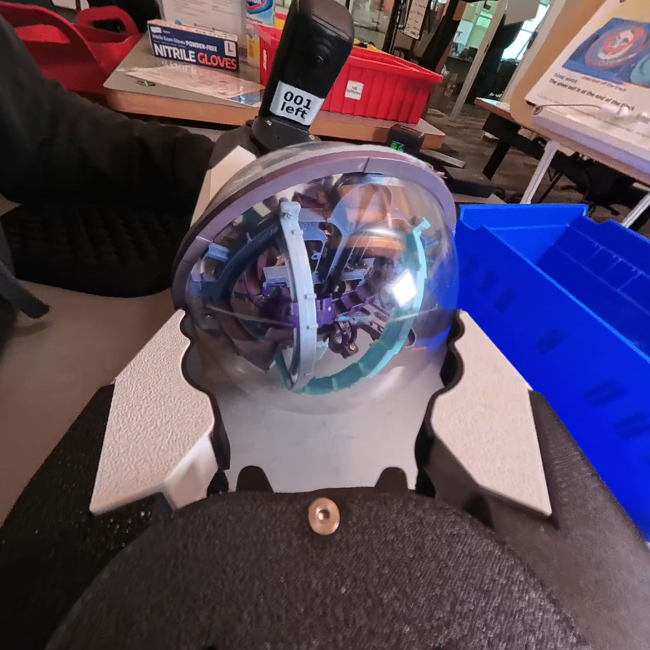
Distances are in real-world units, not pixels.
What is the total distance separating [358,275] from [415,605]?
0.100m

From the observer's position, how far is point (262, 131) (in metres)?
0.222

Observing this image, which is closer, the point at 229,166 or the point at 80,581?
the point at 80,581

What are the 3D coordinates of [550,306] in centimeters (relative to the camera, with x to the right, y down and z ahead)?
(17.2, -1.4, 20.8)

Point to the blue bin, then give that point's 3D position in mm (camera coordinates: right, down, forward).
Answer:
[562, 316], at (176, -6, 202)

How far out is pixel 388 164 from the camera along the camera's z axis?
0.106 meters

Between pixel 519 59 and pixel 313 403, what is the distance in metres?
6.429

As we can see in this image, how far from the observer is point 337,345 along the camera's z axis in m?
0.123

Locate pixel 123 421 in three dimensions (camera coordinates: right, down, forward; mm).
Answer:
(-52, 25, 71)

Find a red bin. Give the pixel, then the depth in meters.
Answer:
(380, 84), 0.645 meters

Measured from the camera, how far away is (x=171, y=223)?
0.303 m

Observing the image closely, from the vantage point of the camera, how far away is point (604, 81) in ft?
1.098

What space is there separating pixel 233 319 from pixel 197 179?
9.90 inches

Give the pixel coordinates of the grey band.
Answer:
(281, 176)

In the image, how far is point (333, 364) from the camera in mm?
127

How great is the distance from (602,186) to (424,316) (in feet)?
6.009

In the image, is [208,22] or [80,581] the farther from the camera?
[208,22]

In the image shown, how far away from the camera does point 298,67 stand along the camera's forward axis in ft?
0.656

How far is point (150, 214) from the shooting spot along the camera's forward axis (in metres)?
0.307

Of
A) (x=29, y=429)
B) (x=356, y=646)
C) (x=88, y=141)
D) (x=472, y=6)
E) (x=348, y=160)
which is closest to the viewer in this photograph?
(x=356, y=646)
